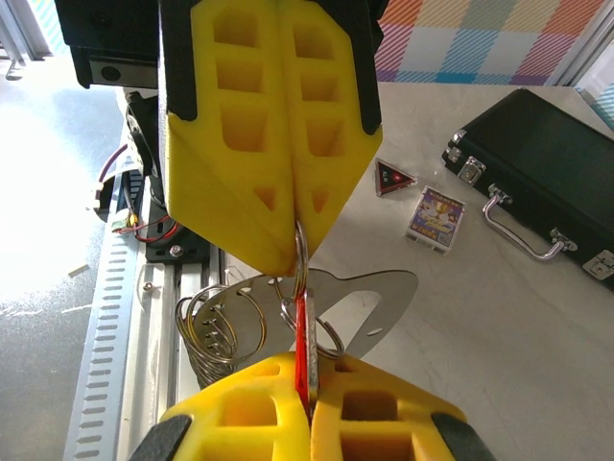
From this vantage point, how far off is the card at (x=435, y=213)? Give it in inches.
19.3
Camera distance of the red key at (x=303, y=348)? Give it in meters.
0.078
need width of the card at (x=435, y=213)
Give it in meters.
0.057
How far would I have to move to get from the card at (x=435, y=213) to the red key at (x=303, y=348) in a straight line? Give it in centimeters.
44.9
